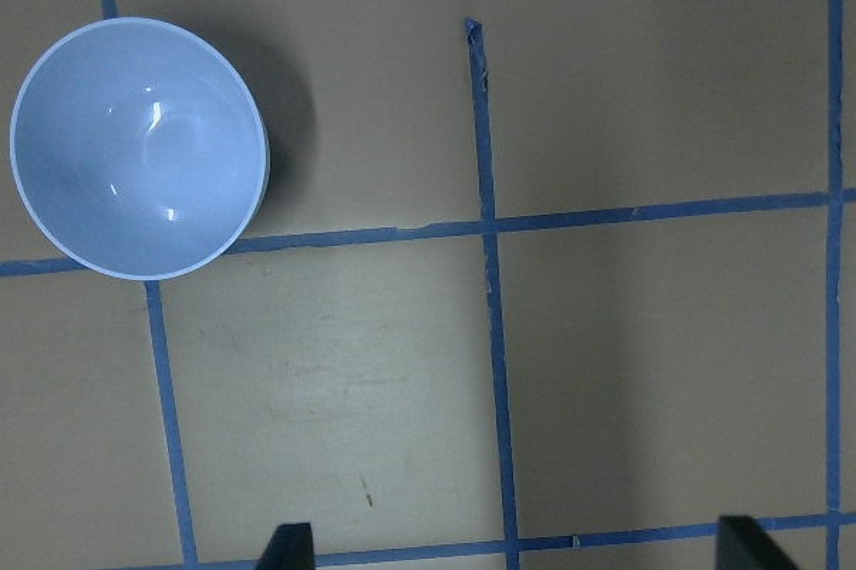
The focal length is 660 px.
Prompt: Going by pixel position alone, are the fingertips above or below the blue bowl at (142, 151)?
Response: below

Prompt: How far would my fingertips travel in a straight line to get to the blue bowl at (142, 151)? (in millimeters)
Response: 393

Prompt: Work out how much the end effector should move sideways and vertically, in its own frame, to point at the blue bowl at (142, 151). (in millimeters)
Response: 227 left and 123 up

